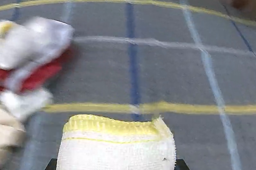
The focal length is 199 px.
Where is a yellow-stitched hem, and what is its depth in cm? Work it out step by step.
Position in the image: (107, 126)
Edge pixels: (67, 122), (156, 127)
Size in the image = √((156 - 67)² + (127 - 122)²) = 89 px
Actual size ≈ 4.8 cm
Distance from the camera = focal length · actual size / size in the image = 199 · 4.8 / 89 = 10.7 cm
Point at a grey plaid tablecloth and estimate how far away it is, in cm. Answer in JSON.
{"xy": [182, 73], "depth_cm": 23.2}
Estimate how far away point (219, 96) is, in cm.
21.7
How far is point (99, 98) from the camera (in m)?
0.210
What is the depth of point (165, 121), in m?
0.197
